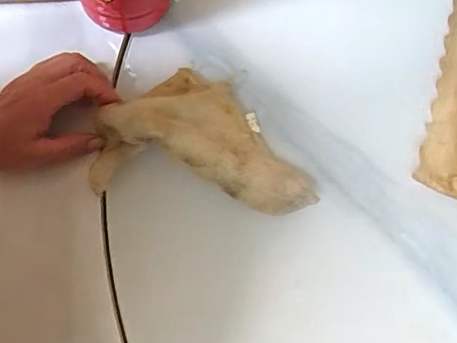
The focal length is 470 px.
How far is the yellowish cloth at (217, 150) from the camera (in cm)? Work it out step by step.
Endpoints: (89, 170), (318, 197)
Actual span: about 19.2 cm
Span in the image = sqrt((318 - 89)^2 + (197 - 170)^2) = 231 px
Depth = focal length * actual span / span in the image = 470 * 19.2 / 231 = 39.1 cm
